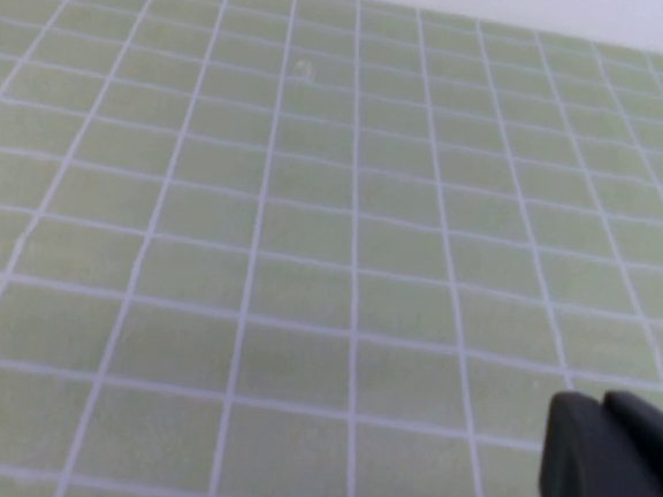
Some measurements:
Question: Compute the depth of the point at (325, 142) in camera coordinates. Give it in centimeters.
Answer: The z-distance from the camera to the point at (325, 142) is 39.7 centimeters.

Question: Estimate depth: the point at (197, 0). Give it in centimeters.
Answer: The point at (197, 0) has a depth from the camera of 47.7 centimeters.

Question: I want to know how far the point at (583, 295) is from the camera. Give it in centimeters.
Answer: In this image, the depth of the point at (583, 295) is roughly 35.8 centimeters.

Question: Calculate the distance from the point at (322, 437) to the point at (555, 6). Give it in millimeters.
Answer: The actual distance between the point at (322, 437) and the point at (555, 6) is close to 439 millimeters.

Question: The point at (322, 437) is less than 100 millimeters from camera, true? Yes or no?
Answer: No.

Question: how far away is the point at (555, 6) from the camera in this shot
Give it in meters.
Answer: The point at (555, 6) is at a depth of 0.561 meters.

